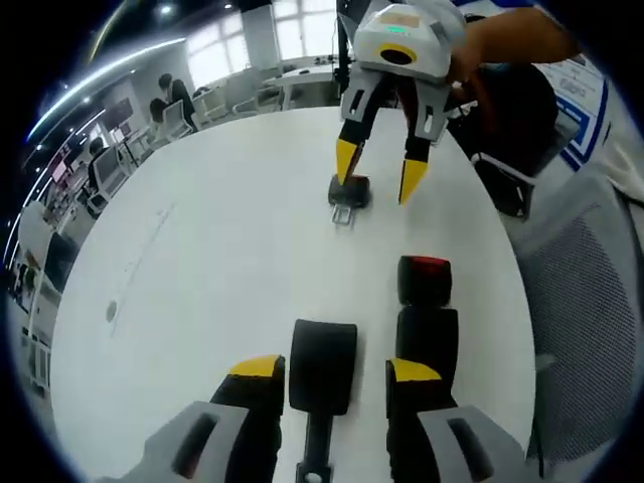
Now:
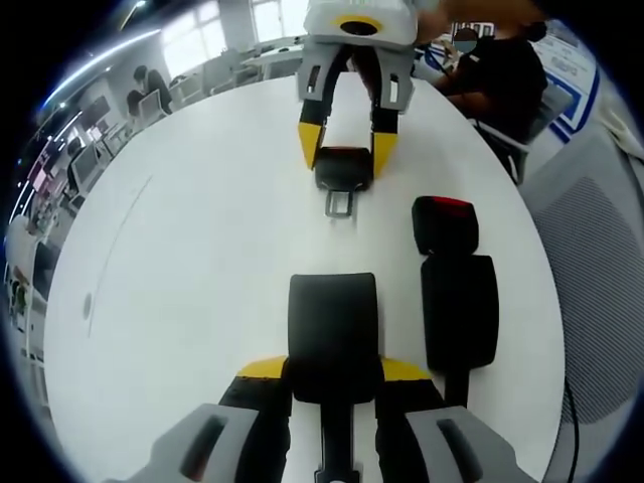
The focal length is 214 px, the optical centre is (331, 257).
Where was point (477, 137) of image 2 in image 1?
[478, 184]
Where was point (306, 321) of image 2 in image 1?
[301, 348]
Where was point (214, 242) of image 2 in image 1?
[235, 273]
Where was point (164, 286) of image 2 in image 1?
[189, 303]
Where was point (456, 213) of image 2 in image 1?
[433, 271]
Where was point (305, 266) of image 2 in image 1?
[307, 303]
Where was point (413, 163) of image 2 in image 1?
[410, 215]
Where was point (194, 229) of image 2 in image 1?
[218, 259]
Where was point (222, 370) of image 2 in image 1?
hidden
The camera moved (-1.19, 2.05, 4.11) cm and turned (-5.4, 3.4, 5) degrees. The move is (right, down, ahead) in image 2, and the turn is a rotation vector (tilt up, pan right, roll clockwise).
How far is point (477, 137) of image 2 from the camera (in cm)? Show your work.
Match in image 1: (478, 184)
Lens distortion: too large to triangulate
Estimated depth: about 25.3 cm
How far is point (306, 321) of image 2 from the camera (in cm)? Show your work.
Match in image 1: (301, 348)
Lens distortion: too large to triangulate
Estimated depth: about 10.2 cm
